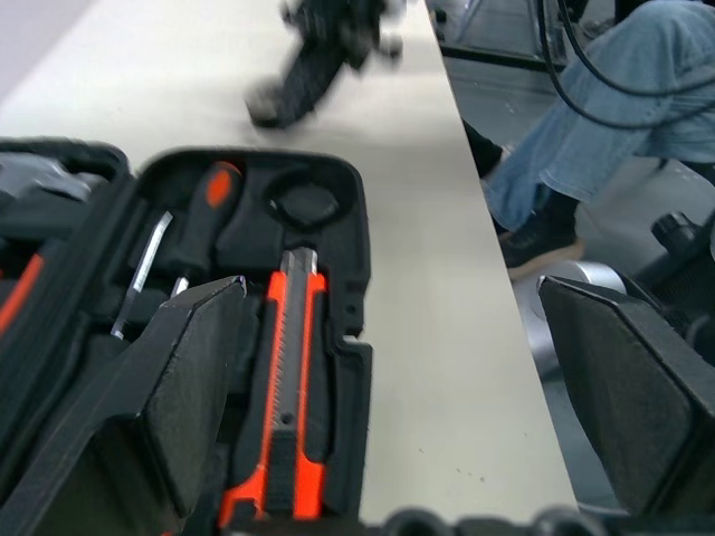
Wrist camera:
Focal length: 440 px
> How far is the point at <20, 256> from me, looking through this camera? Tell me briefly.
Estimated at 0.240 m.
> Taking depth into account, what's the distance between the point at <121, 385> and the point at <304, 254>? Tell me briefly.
roughly 0.183 m
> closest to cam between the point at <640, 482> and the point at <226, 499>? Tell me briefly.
The point at <640, 482> sits closer.
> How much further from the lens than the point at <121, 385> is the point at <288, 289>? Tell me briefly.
Around 0.161 m deeper.
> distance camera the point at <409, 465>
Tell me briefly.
The point at <409, 465> sits about 0.194 m away.
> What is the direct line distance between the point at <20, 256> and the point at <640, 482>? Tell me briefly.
Around 0.290 m, point to point.
